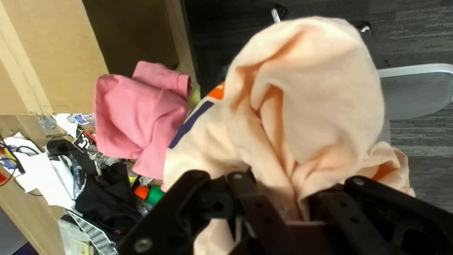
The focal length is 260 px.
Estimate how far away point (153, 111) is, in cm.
27.5
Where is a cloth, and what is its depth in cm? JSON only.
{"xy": [140, 103], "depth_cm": 28.3}
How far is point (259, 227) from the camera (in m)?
0.08
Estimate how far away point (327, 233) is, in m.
0.09
